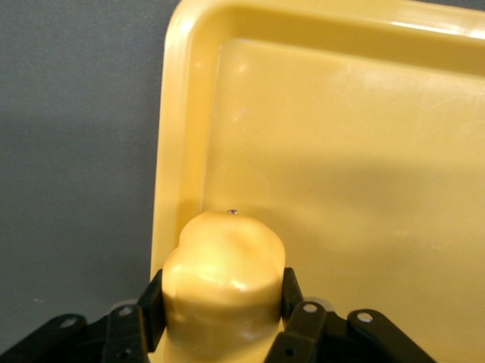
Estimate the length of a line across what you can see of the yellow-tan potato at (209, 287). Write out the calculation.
Physical size ≈ 5.4 cm
Edge pixels: (161, 287), (281, 287)
Size in pixels = 281 - 161 = 120 px
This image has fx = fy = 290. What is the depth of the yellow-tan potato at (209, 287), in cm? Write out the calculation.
Depth = focal length · physical size / size in pixels = 290 · 5.4 / 120 = 13.1 cm
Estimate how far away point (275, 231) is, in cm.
20.1
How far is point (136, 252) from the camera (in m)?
0.210
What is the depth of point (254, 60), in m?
0.172
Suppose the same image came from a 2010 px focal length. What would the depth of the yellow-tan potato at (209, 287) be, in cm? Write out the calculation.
Depth = focal length · physical size / size in pixels = 2010 · 5.4 / 120 = 90.5 cm
